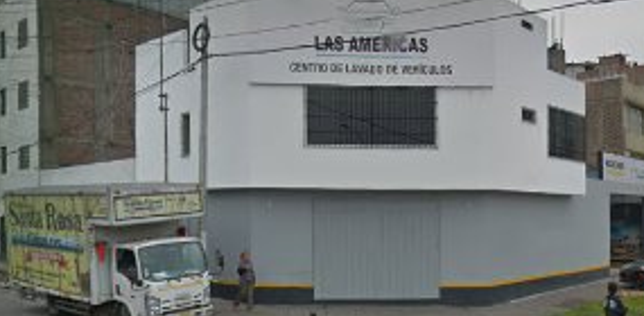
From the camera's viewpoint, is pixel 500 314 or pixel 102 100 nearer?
pixel 500 314

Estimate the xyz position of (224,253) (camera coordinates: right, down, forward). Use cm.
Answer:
(-293, 300, 1907)

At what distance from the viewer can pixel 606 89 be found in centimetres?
3308

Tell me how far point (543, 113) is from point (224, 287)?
1172 cm

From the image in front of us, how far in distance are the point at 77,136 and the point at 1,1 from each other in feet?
31.5

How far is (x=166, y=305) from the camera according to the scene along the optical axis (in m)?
13.9

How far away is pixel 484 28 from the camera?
1859 cm

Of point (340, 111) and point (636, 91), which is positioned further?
point (636, 91)

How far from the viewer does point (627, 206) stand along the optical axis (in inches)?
1226

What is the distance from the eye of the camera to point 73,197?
51.5ft

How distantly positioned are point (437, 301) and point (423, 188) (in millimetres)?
3434

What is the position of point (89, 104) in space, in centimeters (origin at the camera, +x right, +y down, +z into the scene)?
(-1132, -247, 3165)

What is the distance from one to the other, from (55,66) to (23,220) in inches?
586

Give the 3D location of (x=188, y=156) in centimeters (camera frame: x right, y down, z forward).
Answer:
(-433, 4, 2087)

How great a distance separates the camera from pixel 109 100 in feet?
105

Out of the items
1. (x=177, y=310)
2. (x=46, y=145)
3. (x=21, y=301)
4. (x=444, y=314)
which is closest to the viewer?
(x=177, y=310)

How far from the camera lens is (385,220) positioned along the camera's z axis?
59.9 ft

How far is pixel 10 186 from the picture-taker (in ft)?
108

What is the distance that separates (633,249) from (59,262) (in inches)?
1041

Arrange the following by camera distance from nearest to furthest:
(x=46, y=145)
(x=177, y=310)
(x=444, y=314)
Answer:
1. (x=177, y=310)
2. (x=444, y=314)
3. (x=46, y=145)

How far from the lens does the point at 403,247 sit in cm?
1824

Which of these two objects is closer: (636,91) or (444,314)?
(444,314)

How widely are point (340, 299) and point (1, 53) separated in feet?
83.0
